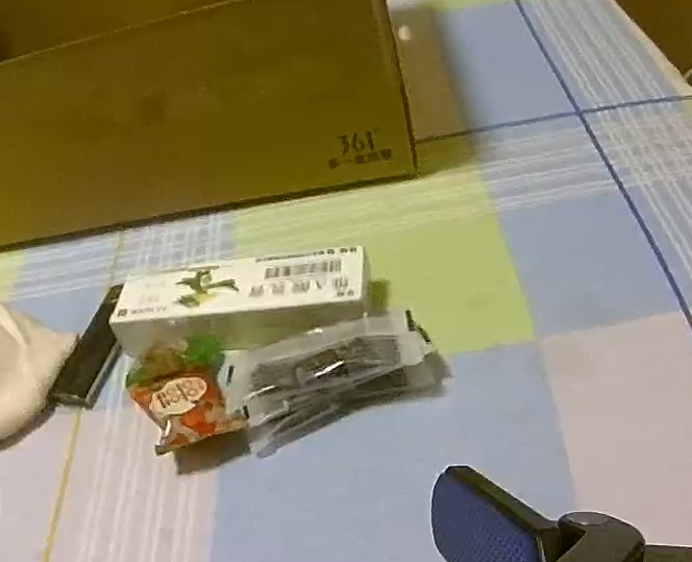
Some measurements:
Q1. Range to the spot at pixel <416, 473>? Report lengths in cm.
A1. 31.7 cm

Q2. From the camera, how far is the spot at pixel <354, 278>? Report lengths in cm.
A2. 37.0 cm

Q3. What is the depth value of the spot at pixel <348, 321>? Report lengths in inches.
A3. 14.0 in

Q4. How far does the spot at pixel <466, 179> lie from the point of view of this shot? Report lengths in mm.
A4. 453 mm

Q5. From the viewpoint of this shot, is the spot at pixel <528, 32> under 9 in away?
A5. No

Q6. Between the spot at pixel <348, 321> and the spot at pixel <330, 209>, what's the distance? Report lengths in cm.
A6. 11.9 cm

